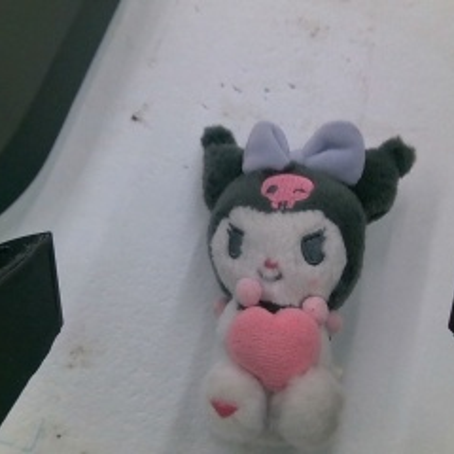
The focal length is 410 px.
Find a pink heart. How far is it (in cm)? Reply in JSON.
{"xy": [273, 339], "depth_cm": 12.7}
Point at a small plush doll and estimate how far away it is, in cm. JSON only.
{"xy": [296, 201], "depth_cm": 14.4}
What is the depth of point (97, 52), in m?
0.249
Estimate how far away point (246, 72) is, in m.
0.233
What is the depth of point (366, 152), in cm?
17.2
